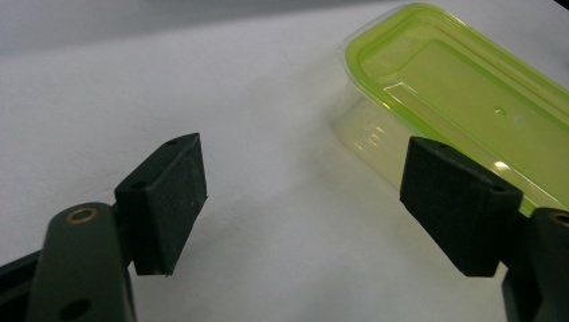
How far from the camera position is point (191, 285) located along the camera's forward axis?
0.110 metres

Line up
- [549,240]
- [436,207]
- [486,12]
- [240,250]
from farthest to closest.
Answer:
[486,12]
[240,250]
[436,207]
[549,240]

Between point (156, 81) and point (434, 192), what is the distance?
0.478 feet

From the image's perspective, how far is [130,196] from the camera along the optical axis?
0.224 ft

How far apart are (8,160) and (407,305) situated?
7.03 inches

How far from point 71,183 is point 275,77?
124mm

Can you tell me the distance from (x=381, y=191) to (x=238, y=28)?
0.146 meters

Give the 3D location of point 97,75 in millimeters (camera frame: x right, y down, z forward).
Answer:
(-98, -45, 151)

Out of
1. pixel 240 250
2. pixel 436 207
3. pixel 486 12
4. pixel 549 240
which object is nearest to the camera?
pixel 549 240

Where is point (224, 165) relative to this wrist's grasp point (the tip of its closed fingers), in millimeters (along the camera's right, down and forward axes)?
(-34, 7, 35)

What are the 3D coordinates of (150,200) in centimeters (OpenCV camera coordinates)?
(-3.2, 0.9, 6.9)

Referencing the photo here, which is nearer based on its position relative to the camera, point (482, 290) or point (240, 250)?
point (240, 250)

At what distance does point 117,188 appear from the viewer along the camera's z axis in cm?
6.9

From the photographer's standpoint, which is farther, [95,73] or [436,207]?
[95,73]

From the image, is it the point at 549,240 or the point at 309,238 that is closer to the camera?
the point at 549,240

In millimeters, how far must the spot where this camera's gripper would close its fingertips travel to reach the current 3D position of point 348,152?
69

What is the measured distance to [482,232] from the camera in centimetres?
7.4

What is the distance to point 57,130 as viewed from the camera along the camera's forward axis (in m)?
0.129

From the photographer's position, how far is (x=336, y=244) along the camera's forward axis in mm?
136

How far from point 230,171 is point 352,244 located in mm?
68

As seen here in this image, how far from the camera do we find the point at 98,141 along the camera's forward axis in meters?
0.132

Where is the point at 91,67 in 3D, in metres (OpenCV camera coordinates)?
(-0.102, -0.049, 0.152)

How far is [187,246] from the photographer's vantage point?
0.386 feet

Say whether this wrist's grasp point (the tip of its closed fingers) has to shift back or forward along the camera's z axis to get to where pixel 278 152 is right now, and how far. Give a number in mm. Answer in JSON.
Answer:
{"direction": "forward", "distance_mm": 48}

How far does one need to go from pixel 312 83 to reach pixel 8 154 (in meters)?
0.158

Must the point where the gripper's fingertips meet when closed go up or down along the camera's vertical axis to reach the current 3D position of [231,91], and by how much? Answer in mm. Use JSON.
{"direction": "up", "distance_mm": 36}

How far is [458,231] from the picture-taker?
8.0 centimetres
